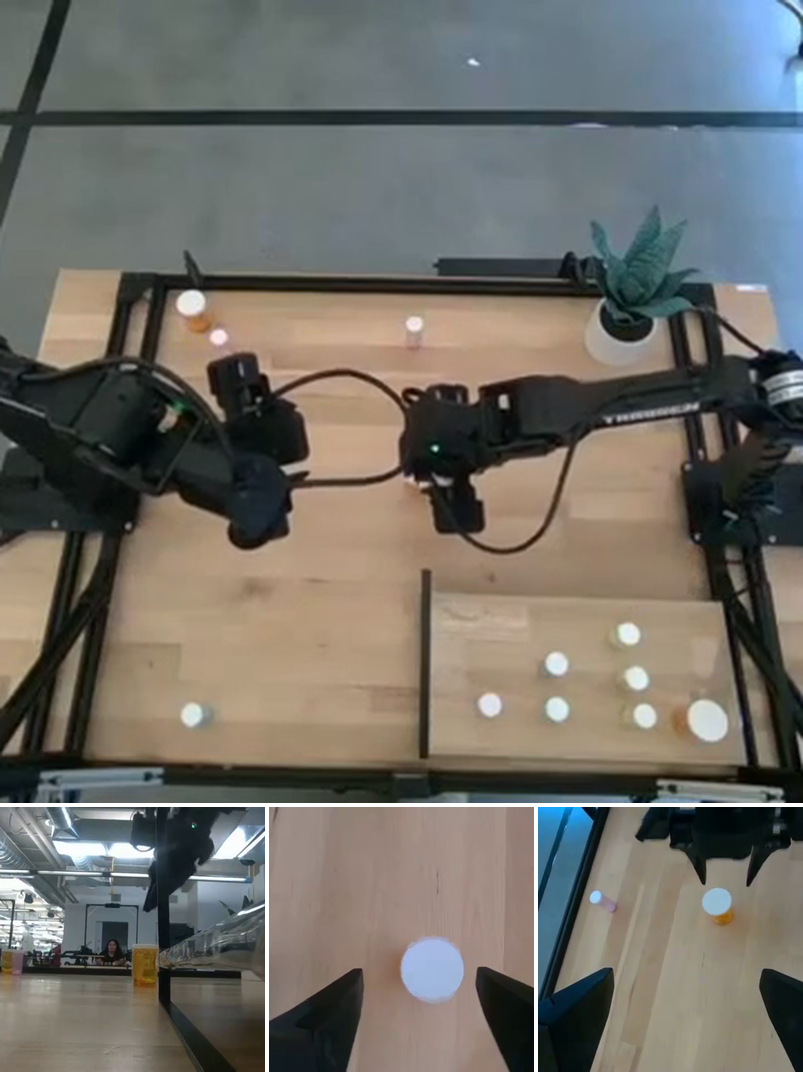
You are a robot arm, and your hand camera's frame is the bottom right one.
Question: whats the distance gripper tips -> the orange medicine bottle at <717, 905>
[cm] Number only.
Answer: 28.0

